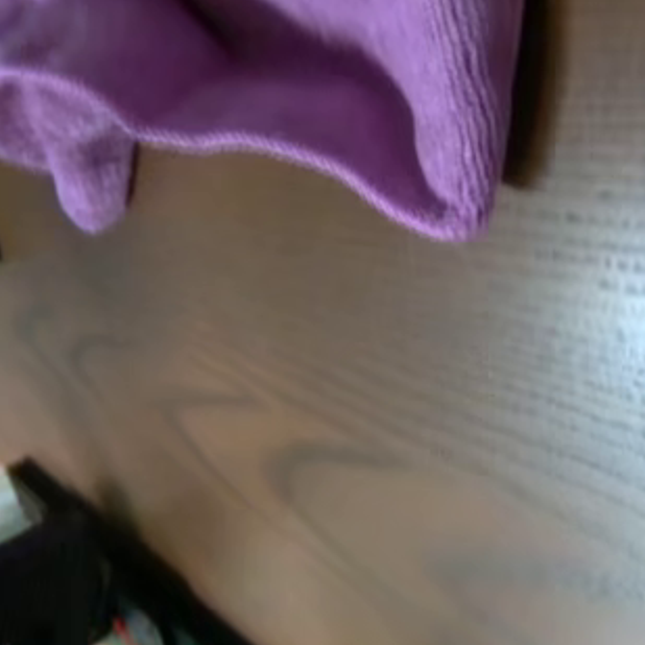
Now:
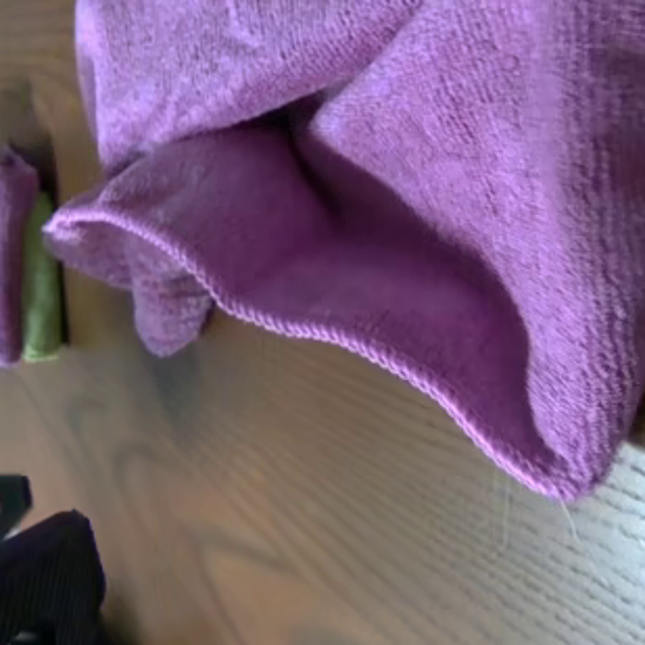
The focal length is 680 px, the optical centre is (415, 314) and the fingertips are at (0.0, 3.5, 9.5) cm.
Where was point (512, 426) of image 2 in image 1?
[406, 185]
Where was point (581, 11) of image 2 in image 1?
out of view
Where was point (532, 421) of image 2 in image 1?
[423, 177]
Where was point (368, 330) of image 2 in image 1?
[270, 132]
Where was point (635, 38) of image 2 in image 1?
out of view
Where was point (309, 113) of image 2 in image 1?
out of view
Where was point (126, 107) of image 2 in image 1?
out of view
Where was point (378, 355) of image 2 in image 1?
[283, 152]
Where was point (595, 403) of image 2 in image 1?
[468, 140]
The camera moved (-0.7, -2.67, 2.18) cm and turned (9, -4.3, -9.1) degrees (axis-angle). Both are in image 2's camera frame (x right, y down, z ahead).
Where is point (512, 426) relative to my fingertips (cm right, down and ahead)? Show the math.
In image 1: (406, 185)
Lens distortion: small
Without the rotation = (406, 185) rotated by (-9, 4.3, 9.1) degrees = (469, 297)
Parallax in y = 297 - 426 = -129 px
Pixels from centre = 297 - 314 = -17 px
Depth = (focal length * move down - pixels from centre * move ahead) / parallax = (680 * (-2.67) - (-17) * 2.18) / (-129) = (-1815.6 - (-37.06)) / (-129) = -1778.54 / (-129) = 13.8 cm
Right of the camera = (x - centre x) * depth / focal length = (512 - 415) * 13.8 / 680 = 2.0 cm
Down from the camera = (y - centre y) * depth / focal length = (426 - 314) * 13.8 / 680 = 2.3 cm
Offset = (right, down, depth) - fingertips = (2.0, 2.3, 13.8) - (0.0, 3.5, 9.5) = (2.0, -1.2, 4.3) cm
Would the fingertips close on that exact spot? no
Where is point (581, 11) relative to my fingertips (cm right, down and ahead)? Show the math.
In image 1: out of view, so can't triangulate
Depth by eye ≈ 10.3 cm
Right of the camera = (x - centre x) * depth / focal length = (581 - 415) * 10.3 / 680 = 2.5 cm
Down from the camera = (y - centre y) * depth / focal length = (11 - 314) * 10.3 / 680 = -4.6 cm
Offset = (right, down, depth) - fingertips = (2.5, -4.6, 10.3) - (0.0, 3.5, 9.5) = (2.5, -8.1, 0.8) cm
Would the fingertips close on that exact spot? no
